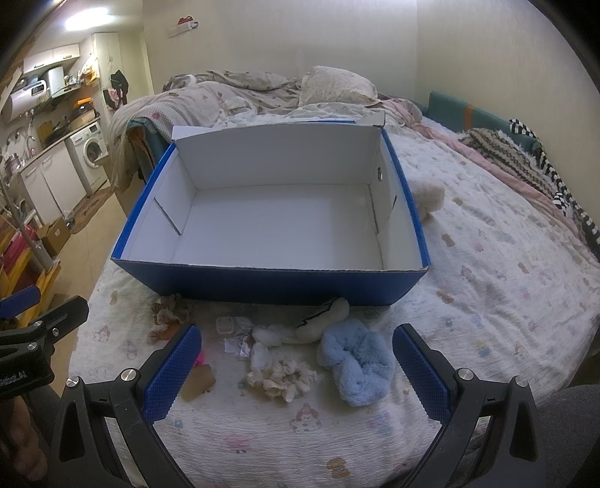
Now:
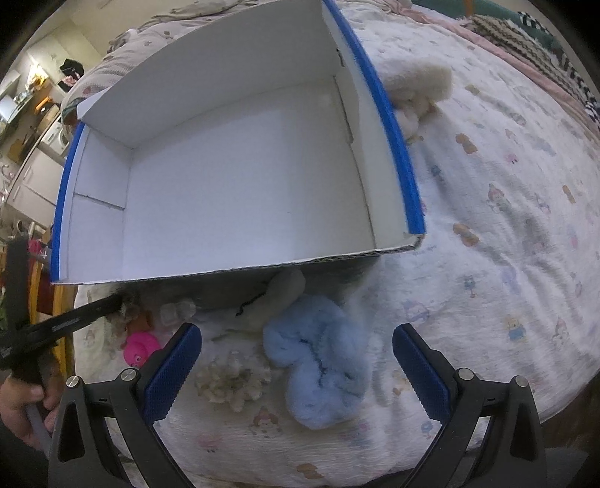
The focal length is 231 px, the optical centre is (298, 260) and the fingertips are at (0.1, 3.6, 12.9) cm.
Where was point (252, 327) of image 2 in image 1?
[309, 337]
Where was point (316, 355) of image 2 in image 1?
[356, 356]
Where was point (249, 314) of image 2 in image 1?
[312, 324]
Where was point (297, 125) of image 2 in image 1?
[341, 214]
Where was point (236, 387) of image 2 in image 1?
[288, 384]
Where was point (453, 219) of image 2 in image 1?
[436, 287]
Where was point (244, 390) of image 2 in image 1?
[295, 385]
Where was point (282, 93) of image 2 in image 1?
[331, 189]
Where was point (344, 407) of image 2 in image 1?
[381, 385]
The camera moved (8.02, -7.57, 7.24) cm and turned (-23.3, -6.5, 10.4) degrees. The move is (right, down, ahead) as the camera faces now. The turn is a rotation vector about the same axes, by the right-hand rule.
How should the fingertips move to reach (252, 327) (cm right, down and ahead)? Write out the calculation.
Same point in image 1: (309, 337)
Lens distortion: small
Without the rotation = (309, 337) rotated by (23.3, 6.5, -10.4) degrees = (340, 236)
Shift in y = 236 − 327 = -91 px
Pixels from centre = 236 − 260 = -24 px
Depth = (focal length × move down − pixels from centre × move ahead) ÷ shift = (231 × (-7.57) − (-24) × 7.24) ÷ (-91) = (-1748.67 − (-173.76)) ÷ (-91) = -1574.91 ÷ (-91) = 17.3 cm
Right of the camera ≈ -3.6 cm
Down from the camera ≈ 5.3 cm
Offset = (right, down, depth) − fingertips = (-3.6, 5.3, 17.3) − (0.1, 3.6, 12.9) = (-3.7, 1.7, 4.4) cm
Would the fingertips close on that exact spot? no
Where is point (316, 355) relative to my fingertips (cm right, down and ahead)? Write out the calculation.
Same point in image 1: (356, 356)
Lens distortion: small
Without the rotation = (356, 356) rotated by (23.3, 6.5, -10.4) degrees = (387, 245)
Shift in y = 245 − 355 = -110 px
Pixels from centre = 245 − 260 = -15 px
Depth = (focal length × move down − pixels from centre × move ahead) ÷ shift = (231 × (-7.57) − (-15) × 7.24) ÷ (-110) = (-1748.67 − (-108.6)) ÷ (-110) = -1640.07 ÷ (-110) = 14.9 cm
Right of the camera ≈ 1.2 cm
Down from the camera ≈ 6.5 cm
Offset = (right, down, depth) − fingertips = (1.2, 6.5, 14.9) − (0.1, 3.6, 12.9) = (1.1, 2.9, 2.0) cm
Would the fingertips close on that exact spot? no
